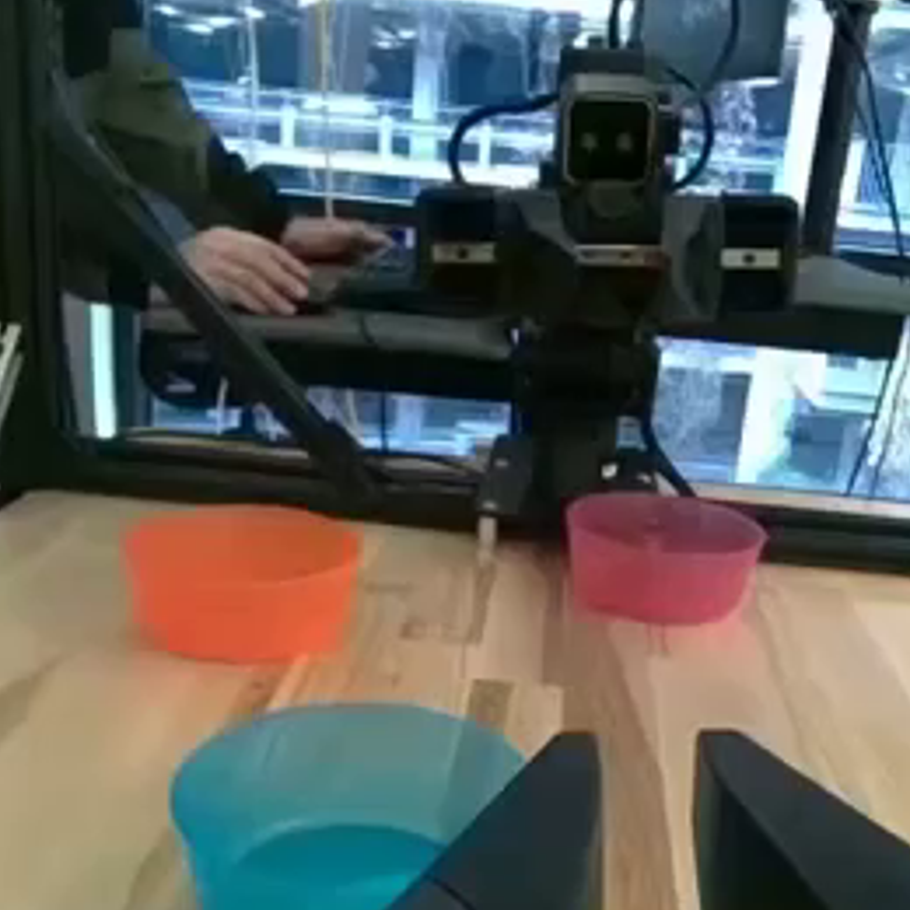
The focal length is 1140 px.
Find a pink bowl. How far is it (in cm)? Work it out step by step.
Location: (659, 547)
Edges: (571, 551), (752, 569)
Size in the image = √((752 − 571)² + (569 − 551)²) = 182 px
Actual size ≈ 10.5 cm
Depth = focal length × actual size / size in the image = 1140 × 10.5 / 182 = 65.8 cm
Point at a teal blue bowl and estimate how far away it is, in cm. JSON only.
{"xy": [327, 792], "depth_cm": 41.0}
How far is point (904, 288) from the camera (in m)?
1.214
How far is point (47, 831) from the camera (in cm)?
40.8
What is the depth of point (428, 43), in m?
3.348
